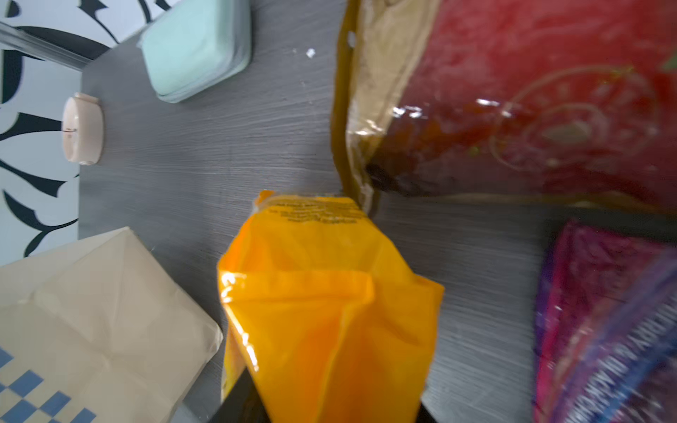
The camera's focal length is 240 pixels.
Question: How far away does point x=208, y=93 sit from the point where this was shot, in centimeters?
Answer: I'd estimate 29.0 cm.

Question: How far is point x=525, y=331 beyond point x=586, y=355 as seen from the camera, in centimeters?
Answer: It's 3.0 cm deeper.

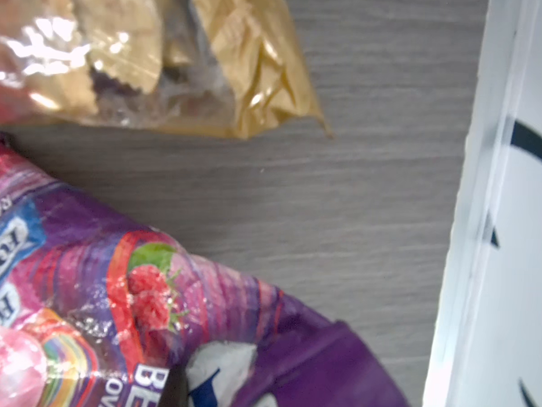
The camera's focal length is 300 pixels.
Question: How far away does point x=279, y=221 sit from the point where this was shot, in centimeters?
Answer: I'd estimate 13.6 cm.

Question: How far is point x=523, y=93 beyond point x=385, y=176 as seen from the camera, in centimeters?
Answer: It's 6.5 cm deeper.

